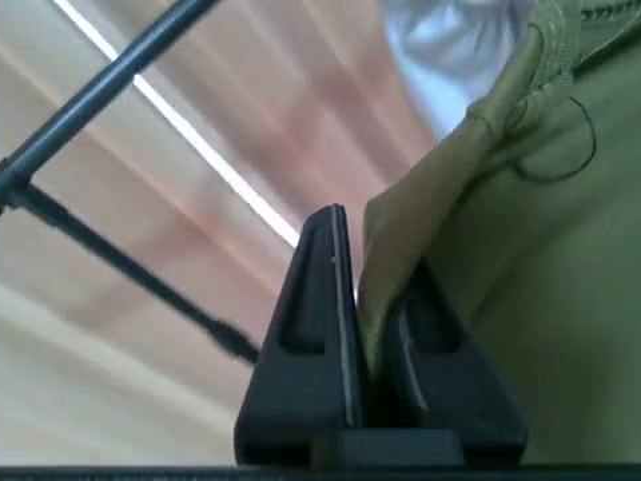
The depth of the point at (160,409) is 97.3 cm.
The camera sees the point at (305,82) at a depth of 69.2 cm.
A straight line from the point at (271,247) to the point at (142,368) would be 37.6 cm long.
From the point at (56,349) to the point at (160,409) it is 28.1 cm.
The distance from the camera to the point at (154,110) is 64.1 cm.
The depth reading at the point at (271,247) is 83.8 cm.
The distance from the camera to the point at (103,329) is 81.1 cm.
